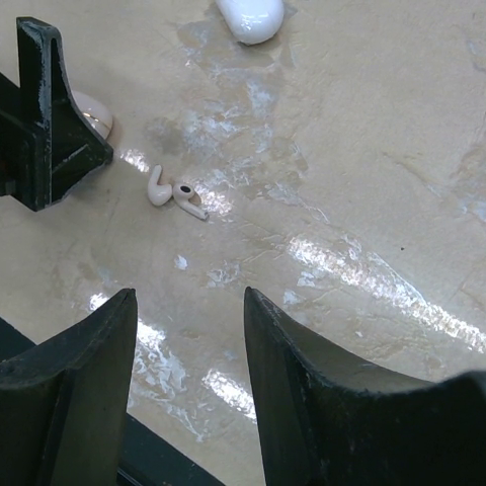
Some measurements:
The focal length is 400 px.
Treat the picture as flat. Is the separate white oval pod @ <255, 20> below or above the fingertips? Above.
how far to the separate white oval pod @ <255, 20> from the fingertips 22.1 centimeters.
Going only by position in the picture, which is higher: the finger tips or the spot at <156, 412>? The finger tips.
